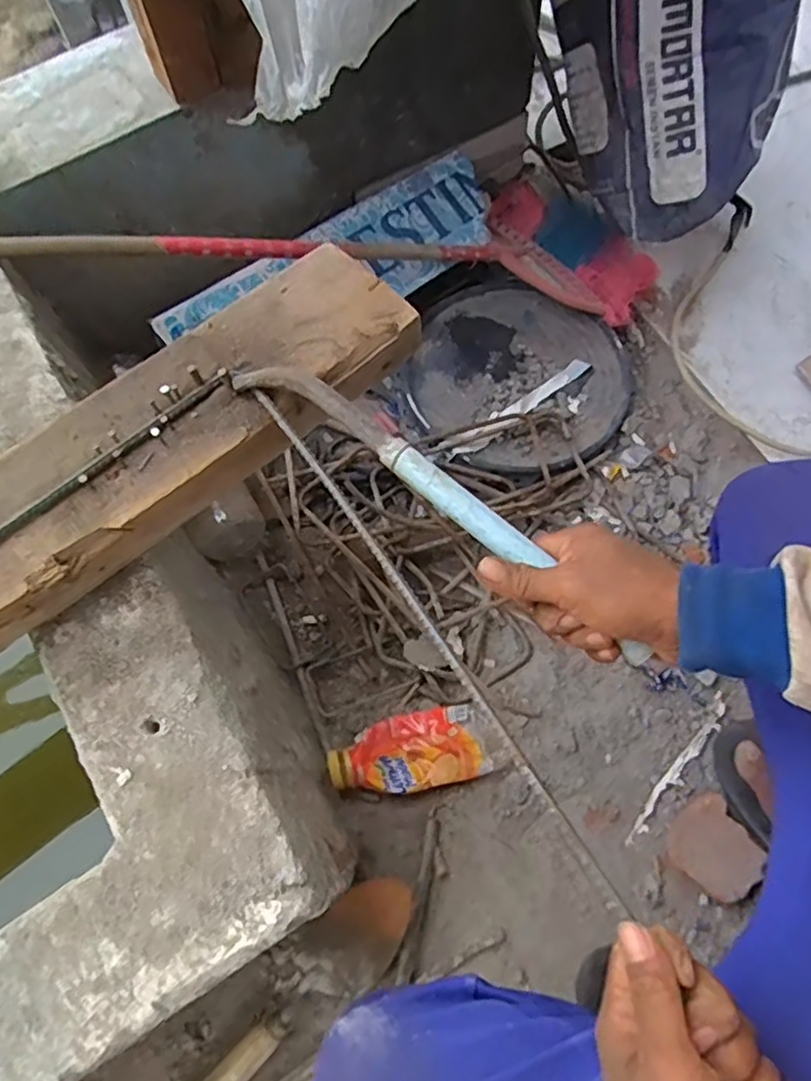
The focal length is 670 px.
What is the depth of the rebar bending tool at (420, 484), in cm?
45.3
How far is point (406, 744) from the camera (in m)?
0.686
